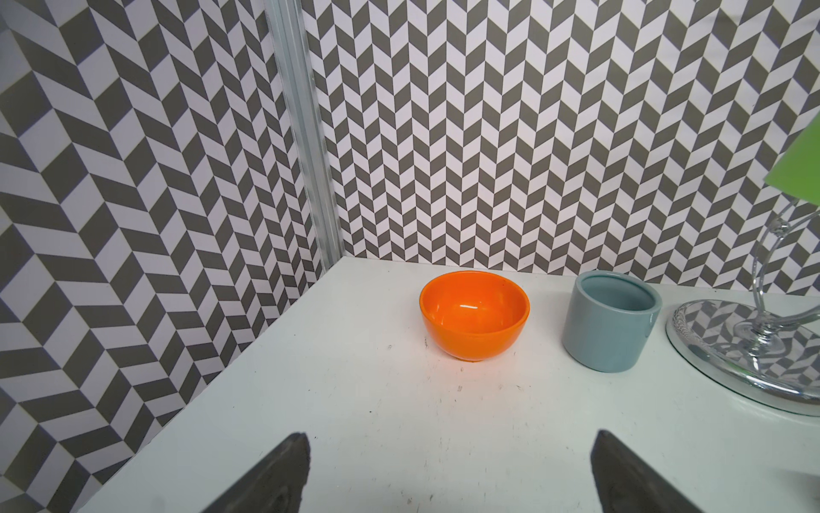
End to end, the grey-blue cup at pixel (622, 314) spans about one hundred three millimetres.
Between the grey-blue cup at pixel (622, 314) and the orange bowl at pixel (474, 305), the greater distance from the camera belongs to the orange bowl.
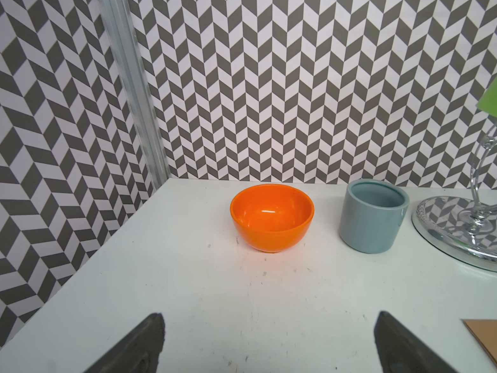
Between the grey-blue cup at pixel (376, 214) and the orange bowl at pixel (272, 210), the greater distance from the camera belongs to the orange bowl.
